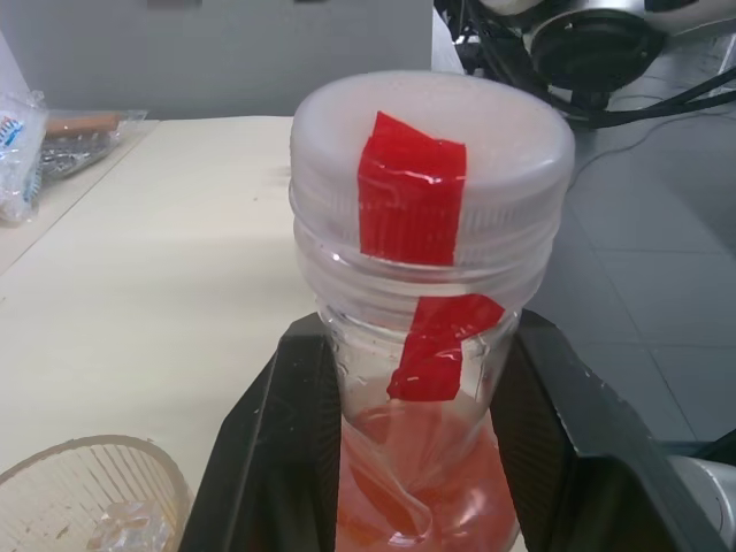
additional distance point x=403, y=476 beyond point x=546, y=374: 20 mm
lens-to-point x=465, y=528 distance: 89 mm
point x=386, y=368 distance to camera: 68 mm
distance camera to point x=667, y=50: 231 mm
